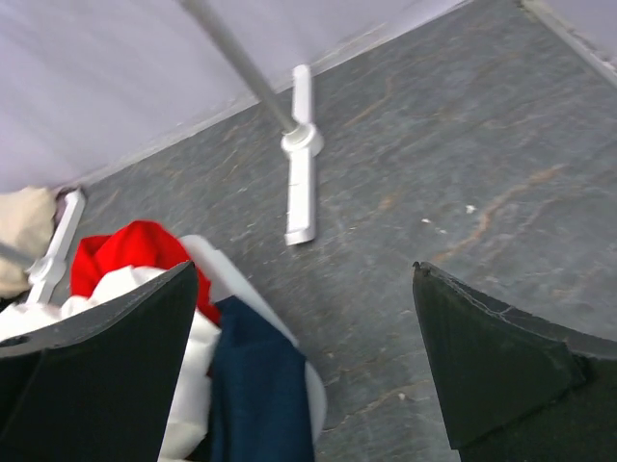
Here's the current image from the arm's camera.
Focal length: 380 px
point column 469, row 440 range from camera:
99 mm
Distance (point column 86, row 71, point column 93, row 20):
92 mm
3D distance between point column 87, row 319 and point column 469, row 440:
103 mm
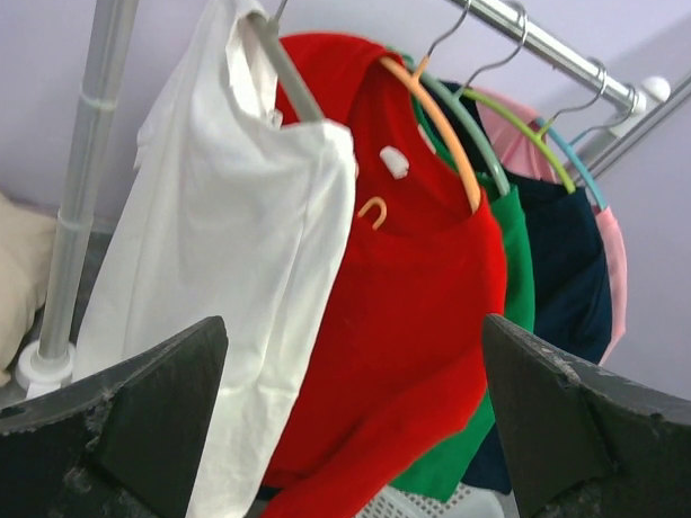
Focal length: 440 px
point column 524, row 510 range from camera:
107 mm
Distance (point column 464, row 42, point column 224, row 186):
469 mm
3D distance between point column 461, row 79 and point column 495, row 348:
601 mm
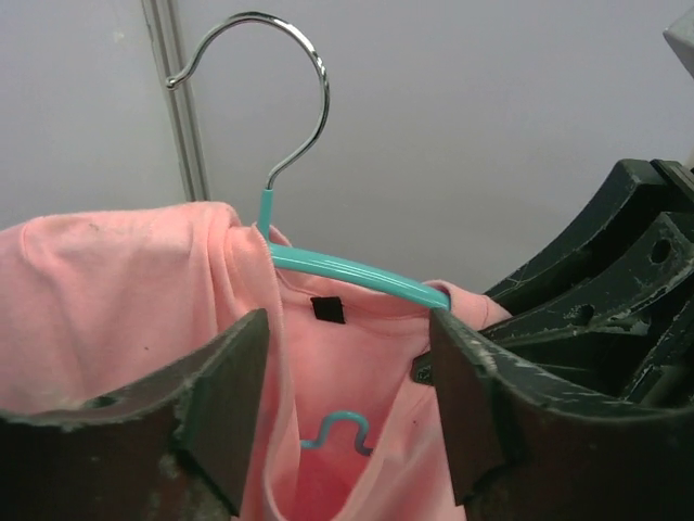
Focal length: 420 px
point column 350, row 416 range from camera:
210 mm
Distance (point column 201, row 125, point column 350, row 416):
616 mm
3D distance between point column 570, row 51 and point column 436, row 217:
267 mm
